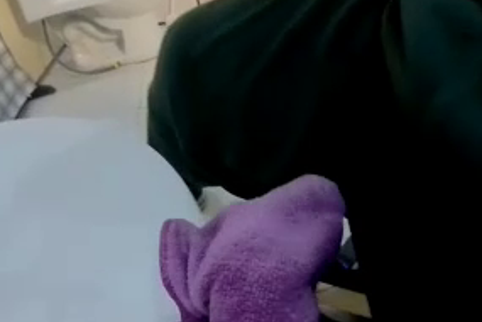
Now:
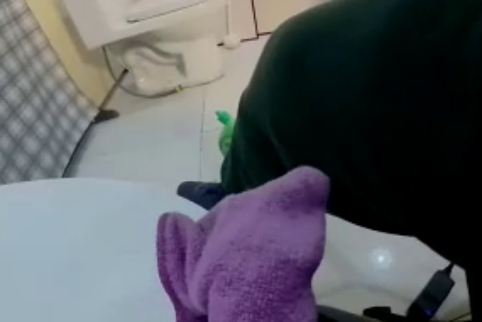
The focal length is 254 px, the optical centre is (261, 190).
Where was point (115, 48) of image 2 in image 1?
[55, 22]
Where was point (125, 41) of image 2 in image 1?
[66, 15]
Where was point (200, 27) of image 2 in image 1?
[142, 5]
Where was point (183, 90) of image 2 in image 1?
[121, 67]
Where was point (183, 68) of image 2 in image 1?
[122, 45]
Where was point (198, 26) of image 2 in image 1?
[140, 3]
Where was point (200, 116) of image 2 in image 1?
[137, 93]
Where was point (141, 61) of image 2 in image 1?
[80, 37]
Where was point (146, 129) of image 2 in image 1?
[83, 105]
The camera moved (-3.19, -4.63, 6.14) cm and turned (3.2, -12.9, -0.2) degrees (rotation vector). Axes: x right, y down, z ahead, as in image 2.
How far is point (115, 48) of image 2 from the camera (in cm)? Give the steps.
In image 1: (55, 22)
Lens distortion: too large to triangulate
Depth ≈ 105.6 cm
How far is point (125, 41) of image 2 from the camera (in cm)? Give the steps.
In image 1: (66, 15)
Lens distortion: too large to triangulate
Depth ≈ 104.8 cm
